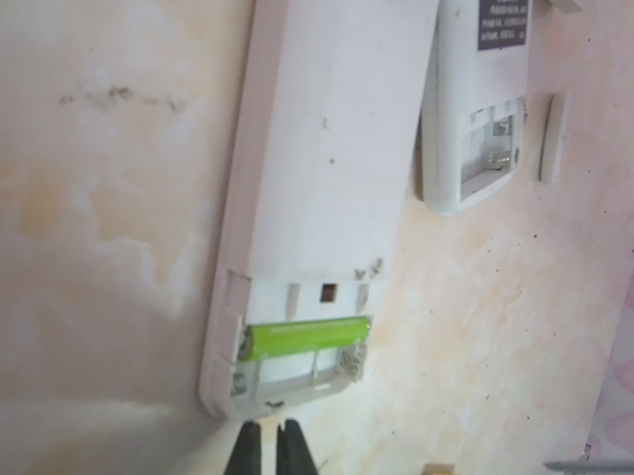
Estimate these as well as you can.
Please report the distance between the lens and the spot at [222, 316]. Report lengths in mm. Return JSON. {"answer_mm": 87}
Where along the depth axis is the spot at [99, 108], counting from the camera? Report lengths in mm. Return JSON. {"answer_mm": 64}
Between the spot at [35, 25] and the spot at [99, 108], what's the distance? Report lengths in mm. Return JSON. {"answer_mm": 15}
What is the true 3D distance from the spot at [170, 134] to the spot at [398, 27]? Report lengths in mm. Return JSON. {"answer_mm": 60}
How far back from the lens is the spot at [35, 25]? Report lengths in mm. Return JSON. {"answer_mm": 55}
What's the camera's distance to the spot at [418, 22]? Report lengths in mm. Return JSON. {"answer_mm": 98}
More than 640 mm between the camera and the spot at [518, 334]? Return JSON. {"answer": false}
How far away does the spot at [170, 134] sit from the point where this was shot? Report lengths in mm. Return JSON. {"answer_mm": 75}
